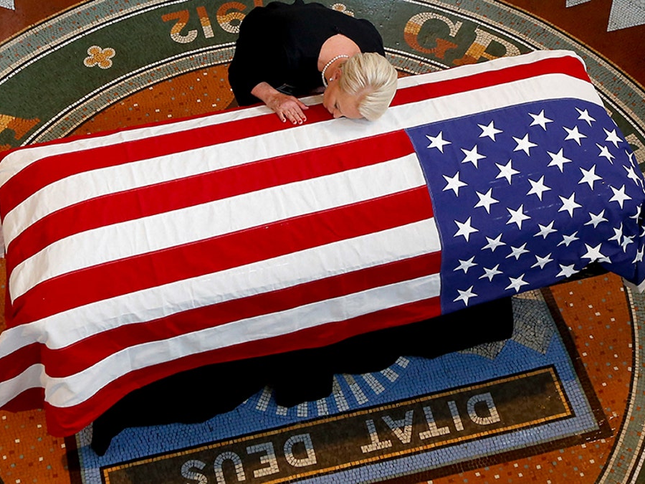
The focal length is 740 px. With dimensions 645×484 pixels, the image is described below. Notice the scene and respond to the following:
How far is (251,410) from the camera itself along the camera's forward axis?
3.62m

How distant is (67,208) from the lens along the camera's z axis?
2777 mm

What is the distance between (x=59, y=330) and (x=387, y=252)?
124 centimetres

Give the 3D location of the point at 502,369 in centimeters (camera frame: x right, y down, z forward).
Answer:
(92, 65, 380)

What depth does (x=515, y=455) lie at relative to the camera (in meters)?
3.61

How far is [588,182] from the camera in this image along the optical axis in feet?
10.0

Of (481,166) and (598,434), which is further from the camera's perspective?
(598,434)

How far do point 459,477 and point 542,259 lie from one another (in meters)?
1.17

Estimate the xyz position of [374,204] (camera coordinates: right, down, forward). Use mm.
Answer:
(202, -145, 2887)

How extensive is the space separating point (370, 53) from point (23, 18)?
8.63ft

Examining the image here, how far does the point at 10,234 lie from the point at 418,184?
1.61 metres

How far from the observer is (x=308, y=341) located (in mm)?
3035

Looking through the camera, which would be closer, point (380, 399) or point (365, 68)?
point (365, 68)

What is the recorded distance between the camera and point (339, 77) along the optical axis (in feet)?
9.81

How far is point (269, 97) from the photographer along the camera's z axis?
10.5 feet

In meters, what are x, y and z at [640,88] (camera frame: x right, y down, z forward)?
(1.97, -0.95, 4.62)

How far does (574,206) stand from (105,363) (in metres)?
1.93

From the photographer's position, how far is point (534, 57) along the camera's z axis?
3415mm

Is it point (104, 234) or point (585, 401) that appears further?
point (585, 401)

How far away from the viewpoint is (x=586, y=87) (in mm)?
3372

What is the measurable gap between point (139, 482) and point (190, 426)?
0.34 m
